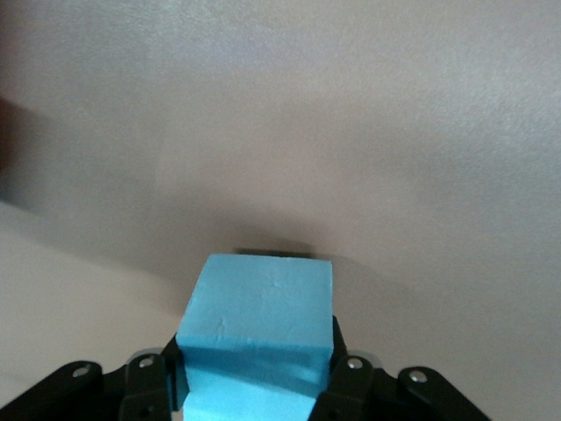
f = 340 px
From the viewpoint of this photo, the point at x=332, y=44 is 0.144 meters away.
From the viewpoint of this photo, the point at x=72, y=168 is 0.184 meters away.
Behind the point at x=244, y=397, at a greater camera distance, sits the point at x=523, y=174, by 0.021 meters.
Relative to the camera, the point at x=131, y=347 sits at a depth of 0.229 meters.
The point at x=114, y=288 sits 0.211 meters from the camera.
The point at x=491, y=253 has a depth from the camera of 0.170 meters.
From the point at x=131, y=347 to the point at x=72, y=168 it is 0.125 meters.
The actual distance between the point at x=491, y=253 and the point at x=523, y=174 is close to 0.042 meters.
